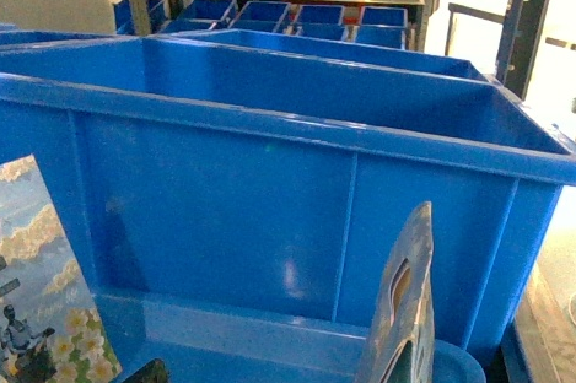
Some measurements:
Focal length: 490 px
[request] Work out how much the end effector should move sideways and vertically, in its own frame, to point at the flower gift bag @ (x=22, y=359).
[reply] left by 182 mm and down by 112 mm
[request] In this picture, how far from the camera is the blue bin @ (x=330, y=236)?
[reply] 335 mm
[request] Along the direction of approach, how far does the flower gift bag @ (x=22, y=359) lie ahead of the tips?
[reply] 131 mm
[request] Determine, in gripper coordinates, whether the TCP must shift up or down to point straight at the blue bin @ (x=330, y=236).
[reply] down
